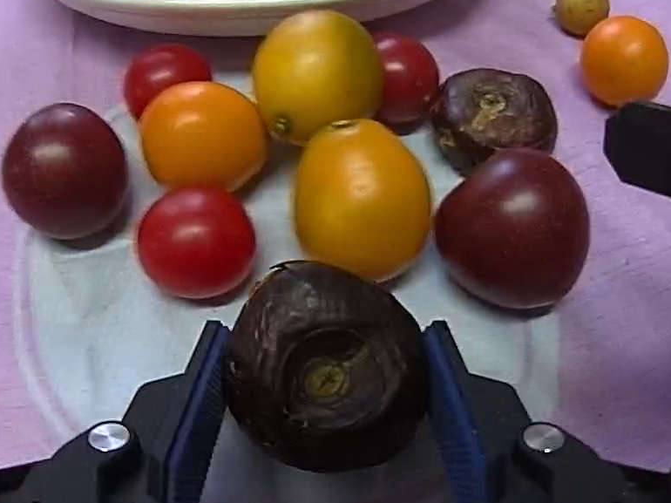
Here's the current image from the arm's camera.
1. The yellow-green fruit at 581,2 and the red tomato at 193,238: which one is nearer to the camera?
The red tomato.
2. Please work out how wide the red tomato at 193,238 is. (Unit: centimeters)
3.1 centimetres.
3. For the log: distance between the red tomato at 193,238 and the yellow-green fruit at 581,2 in centimeters?
19.6 centimetres.
